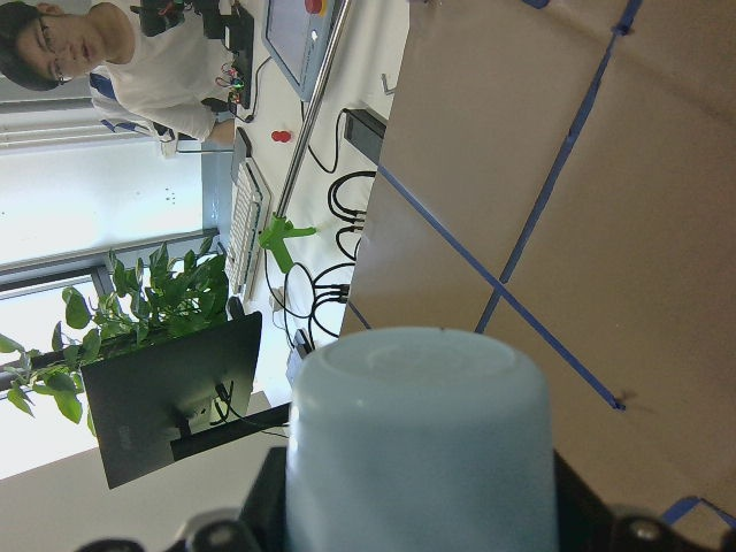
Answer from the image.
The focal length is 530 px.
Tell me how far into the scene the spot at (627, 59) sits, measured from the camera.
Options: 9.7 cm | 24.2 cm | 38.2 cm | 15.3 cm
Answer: 38.2 cm
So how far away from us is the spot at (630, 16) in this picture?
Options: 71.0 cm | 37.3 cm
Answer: 37.3 cm
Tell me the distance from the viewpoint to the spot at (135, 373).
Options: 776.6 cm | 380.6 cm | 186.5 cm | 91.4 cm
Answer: 91.4 cm
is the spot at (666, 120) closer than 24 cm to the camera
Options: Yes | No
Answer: No
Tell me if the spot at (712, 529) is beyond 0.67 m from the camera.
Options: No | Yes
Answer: No
